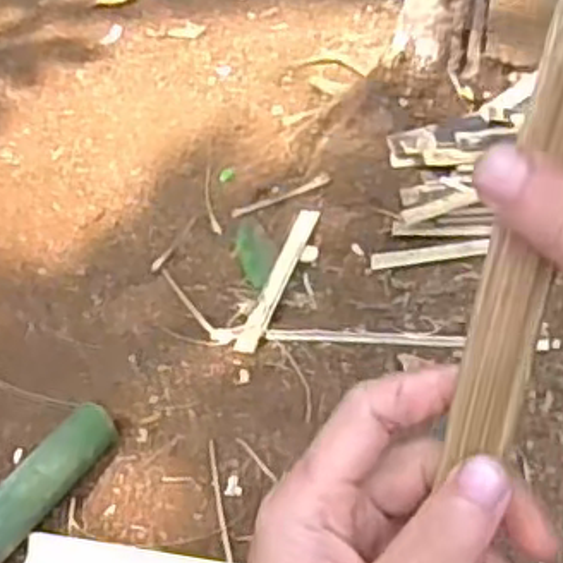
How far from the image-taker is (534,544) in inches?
11.33

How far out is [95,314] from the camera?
3.982ft

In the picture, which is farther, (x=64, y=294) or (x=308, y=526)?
(x=64, y=294)

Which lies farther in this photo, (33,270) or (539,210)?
(33,270)

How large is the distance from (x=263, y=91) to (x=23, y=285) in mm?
527

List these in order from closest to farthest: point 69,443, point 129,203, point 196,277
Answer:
1. point 69,443
2. point 196,277
3. point 129,203

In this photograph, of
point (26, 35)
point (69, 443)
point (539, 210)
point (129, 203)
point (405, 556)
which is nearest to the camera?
point (539, 210)

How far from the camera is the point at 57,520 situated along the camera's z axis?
99.2 cm

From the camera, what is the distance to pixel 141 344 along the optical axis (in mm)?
1169

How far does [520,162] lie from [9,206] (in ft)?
4.001

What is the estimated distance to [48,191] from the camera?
1406mm

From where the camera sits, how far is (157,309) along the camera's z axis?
47.68 inches

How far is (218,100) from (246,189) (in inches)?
9.93

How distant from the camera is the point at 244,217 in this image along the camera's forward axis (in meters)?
1.319

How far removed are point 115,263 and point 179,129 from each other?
31.6cm

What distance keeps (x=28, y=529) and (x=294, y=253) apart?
1.574 feet

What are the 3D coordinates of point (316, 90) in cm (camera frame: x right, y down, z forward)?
(5.6, -30.4, 153.4)

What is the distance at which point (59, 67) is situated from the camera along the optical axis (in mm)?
1718

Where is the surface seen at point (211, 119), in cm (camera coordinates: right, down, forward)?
(-11.0, -25.6, 152.2)

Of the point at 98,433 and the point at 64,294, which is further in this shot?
the point at 64,294

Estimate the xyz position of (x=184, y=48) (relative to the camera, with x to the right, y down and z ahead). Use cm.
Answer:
(-17.5, -42.0, 174.2)

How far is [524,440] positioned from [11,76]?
1.124 meters

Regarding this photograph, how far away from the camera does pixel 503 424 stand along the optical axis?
0.286 m
